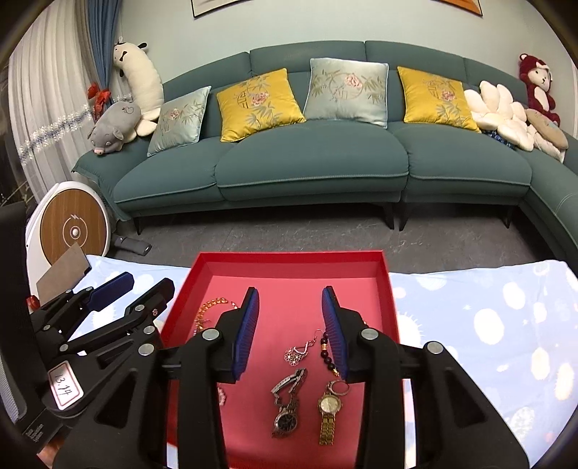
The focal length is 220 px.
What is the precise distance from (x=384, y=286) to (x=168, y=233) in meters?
1.238

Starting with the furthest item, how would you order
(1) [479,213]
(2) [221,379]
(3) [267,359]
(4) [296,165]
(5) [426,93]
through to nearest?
(1) [479,213], (5) [426,93], (4) [296,165], (3) [267,359], (2) [221,379]

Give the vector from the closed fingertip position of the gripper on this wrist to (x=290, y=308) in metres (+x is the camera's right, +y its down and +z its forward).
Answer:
(0.001, 0.055, 0.131)

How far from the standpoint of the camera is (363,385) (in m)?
0.173

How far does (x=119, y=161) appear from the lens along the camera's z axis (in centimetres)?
96.7

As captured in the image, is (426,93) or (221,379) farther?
(426,93)

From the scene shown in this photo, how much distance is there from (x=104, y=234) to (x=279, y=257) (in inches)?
48.39

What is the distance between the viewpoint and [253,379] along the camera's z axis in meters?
0.195

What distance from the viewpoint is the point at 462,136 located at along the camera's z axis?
664mm

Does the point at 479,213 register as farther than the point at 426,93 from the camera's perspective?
Yes

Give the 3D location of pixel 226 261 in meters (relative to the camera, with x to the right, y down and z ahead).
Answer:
(-0.085, 0.037, 0.291)

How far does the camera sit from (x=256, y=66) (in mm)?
1076

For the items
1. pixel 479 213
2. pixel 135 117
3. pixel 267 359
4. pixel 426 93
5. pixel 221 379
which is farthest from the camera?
pixel 135 117

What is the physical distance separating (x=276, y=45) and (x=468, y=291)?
1538mm

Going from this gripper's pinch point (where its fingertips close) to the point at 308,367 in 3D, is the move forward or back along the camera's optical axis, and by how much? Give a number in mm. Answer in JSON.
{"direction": "forward", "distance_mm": 70}

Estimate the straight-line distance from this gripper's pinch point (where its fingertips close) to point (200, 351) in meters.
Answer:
0.071

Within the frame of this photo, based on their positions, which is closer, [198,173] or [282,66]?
[198,173]

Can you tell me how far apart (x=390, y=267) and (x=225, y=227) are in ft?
2.627

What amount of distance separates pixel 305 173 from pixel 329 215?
1.235ft

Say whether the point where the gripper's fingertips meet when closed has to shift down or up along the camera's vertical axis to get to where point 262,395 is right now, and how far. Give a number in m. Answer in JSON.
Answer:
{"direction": "down", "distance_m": 0.127}

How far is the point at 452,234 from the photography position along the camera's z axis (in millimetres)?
807

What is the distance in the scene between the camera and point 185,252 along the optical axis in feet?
3.308

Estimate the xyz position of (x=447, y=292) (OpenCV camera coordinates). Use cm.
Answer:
(20.6, 7.6, 22.9)

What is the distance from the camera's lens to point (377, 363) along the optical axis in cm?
6.1

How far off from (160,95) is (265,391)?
1865 millimetres

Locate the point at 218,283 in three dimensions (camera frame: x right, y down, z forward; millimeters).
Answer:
(-103, 71, 304)

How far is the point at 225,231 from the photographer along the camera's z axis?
1.081 metres
